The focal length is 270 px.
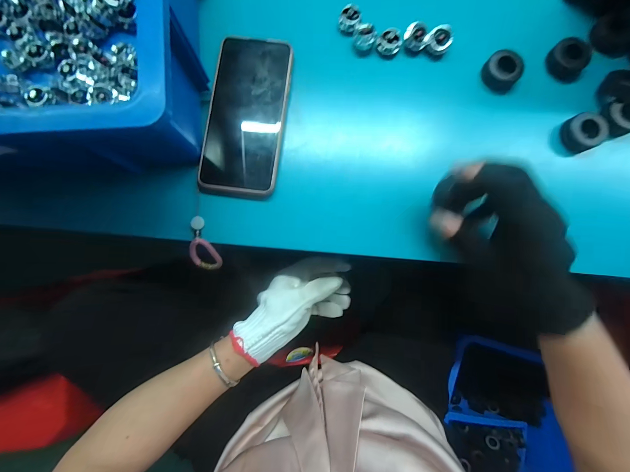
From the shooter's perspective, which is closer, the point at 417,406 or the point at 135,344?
the point at 417,406

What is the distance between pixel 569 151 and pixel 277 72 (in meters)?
0.33

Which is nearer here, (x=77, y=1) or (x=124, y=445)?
(x=124, y=445)

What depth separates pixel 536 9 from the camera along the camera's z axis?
32.2cm

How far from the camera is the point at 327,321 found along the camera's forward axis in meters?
0.64

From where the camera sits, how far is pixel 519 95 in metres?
0.29

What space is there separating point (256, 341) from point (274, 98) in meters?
0.26

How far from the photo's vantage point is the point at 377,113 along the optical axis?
29.0 cm

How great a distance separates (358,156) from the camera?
0.29 m

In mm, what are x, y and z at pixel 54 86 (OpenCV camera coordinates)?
(-266, -153, 271)

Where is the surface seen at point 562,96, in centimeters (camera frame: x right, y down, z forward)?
(27.7, -15.5, 29.7)

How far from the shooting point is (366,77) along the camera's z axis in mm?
296

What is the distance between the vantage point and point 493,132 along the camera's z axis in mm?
290

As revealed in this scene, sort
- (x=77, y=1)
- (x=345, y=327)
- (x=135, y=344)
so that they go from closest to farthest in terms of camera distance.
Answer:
1. (x=77, y=1)
2. (x=135, y=344)
3. (x=345, y=327)

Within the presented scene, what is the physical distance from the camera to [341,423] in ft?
1.00

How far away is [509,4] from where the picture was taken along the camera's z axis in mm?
337

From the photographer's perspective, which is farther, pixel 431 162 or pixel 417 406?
pixel 417 406

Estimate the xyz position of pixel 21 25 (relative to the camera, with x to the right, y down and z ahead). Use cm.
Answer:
(-32.9, -23.6, 29.8)

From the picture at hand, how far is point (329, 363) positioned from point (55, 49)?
51.1cm

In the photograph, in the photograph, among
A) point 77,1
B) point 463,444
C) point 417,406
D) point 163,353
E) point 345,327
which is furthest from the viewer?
point 463,444

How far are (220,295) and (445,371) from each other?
488mm

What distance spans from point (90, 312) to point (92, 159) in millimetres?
228

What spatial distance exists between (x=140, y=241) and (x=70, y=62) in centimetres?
24.5
